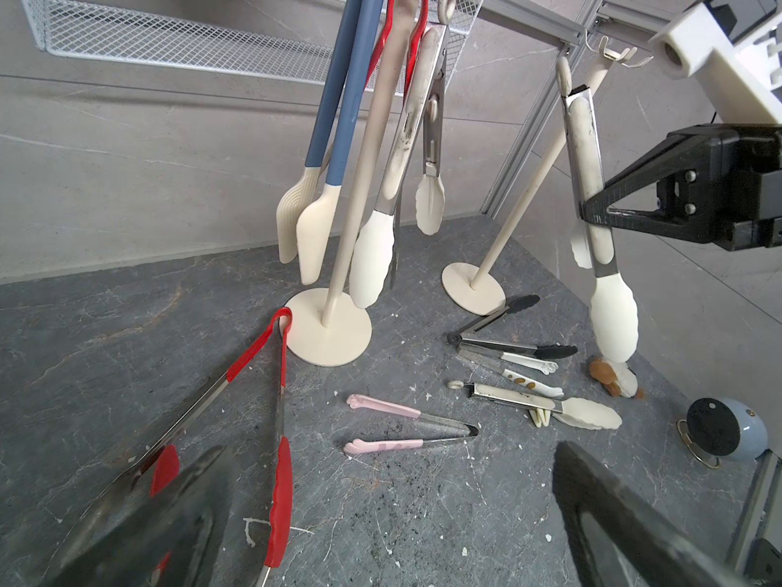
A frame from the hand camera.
Teleop check: in the wrist view, should I jog up or down to line up with the rack at [76, 29], and how far? Roughly is fine.
Measured in the wrist cam image, the rack at [76, 29]'s vertical distance from the end effector's aim line is 14 cm up.
how far forward along the tool axis is the rack at [76, 29] relative to the finger tips
Roughly is fine.
To be level with the rack at [76, 29], the gripper must still advance 28 cm.
Is the rack at [76, 29] leftward or rightward of the gripper?
From the hand's current position, the rack at [76, 29] is to the left.
